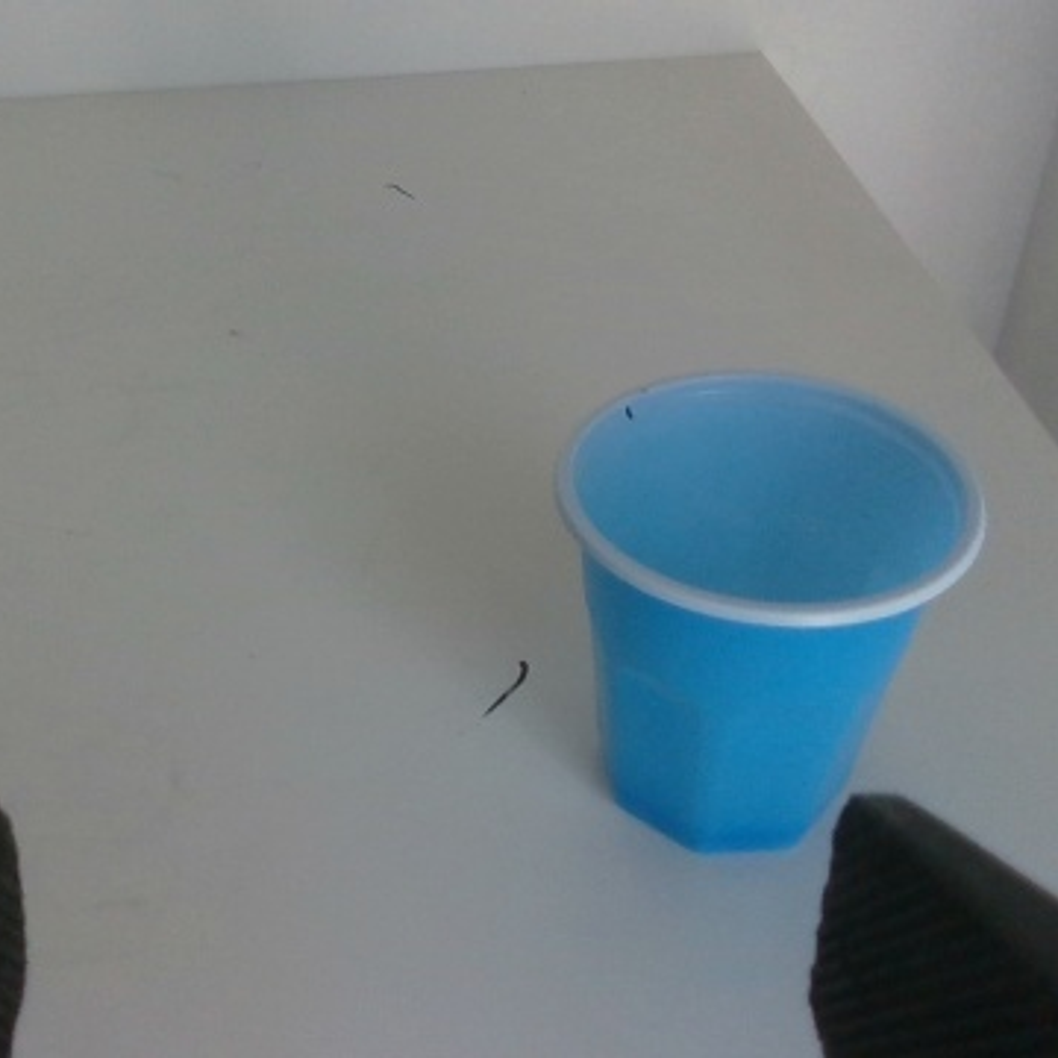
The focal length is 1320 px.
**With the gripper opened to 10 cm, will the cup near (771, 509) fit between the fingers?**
Yes.

